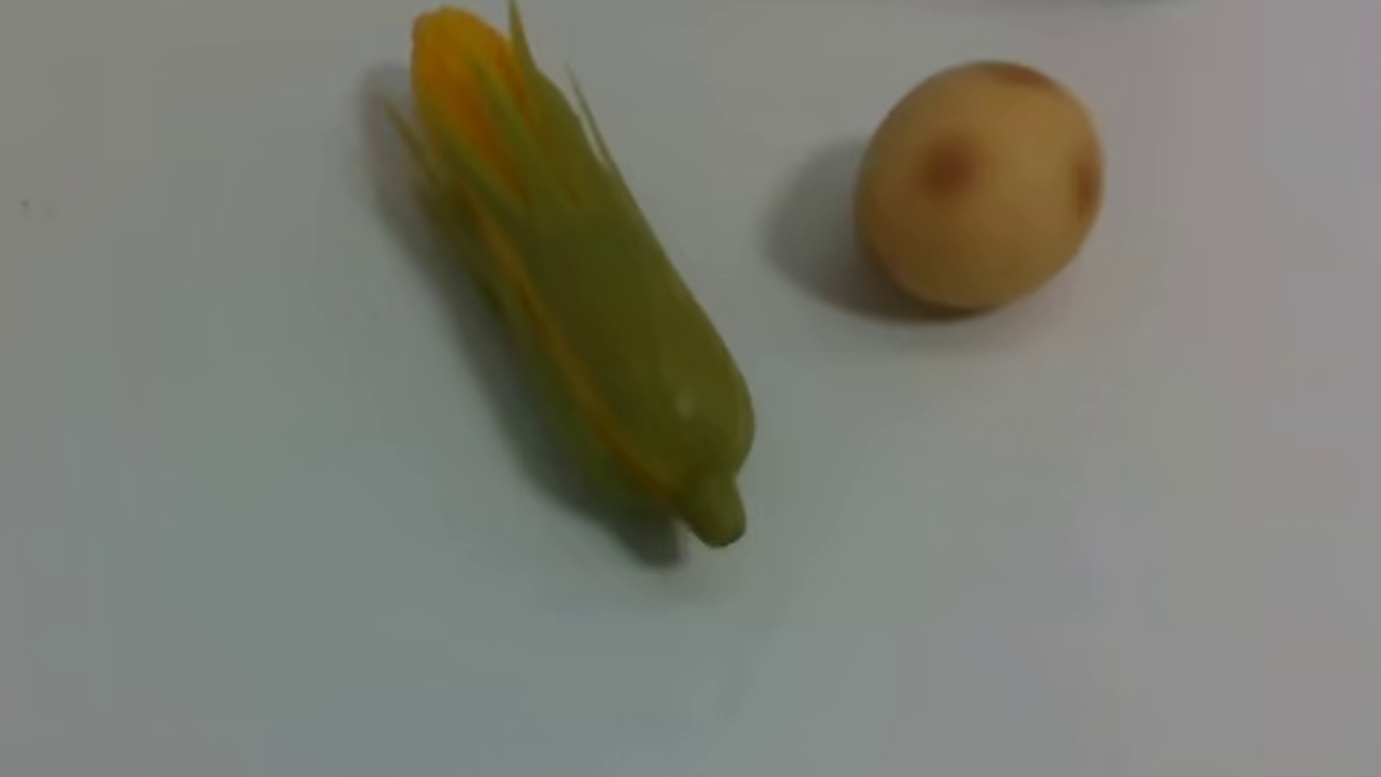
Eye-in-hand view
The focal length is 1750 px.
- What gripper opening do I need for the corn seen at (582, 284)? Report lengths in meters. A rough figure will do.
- 0.05 meters
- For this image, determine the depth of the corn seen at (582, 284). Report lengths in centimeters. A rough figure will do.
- 44 centimeters
